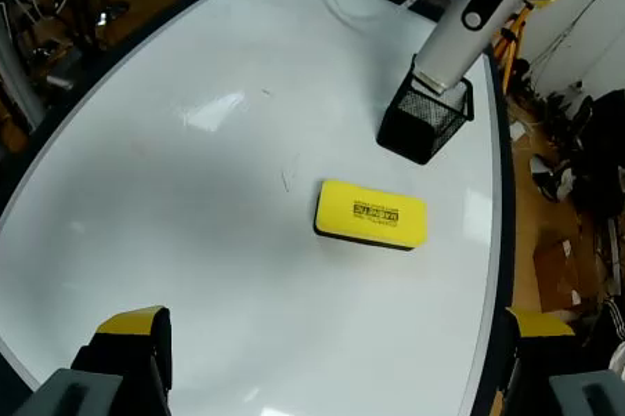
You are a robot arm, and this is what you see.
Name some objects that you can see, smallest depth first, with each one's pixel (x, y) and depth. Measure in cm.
- yellow whiteboard eraser: [344, 210]; 27.4 cm
- black mesh pen holder: [418, 122]; 30.6 cm
- cardboard box: [556, 267]; 112.3 cm

